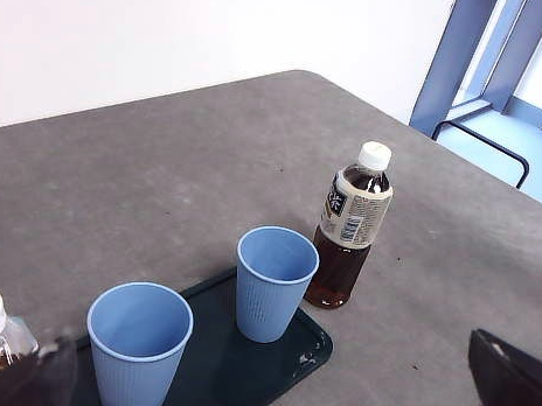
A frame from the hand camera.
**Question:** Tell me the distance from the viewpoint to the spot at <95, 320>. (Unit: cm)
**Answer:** The spot at <95, 320> sits about 42.7 cm away.

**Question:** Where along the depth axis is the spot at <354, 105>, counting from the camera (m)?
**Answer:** I'd estimate 1.145 m.

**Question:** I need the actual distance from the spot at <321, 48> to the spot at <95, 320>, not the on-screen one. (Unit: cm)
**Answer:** 98.4 cm

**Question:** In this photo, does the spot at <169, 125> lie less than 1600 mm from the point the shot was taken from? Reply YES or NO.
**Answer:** YES

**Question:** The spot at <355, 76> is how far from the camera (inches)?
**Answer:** Close to 56.3 in.

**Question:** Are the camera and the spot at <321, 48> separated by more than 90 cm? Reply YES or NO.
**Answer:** YES

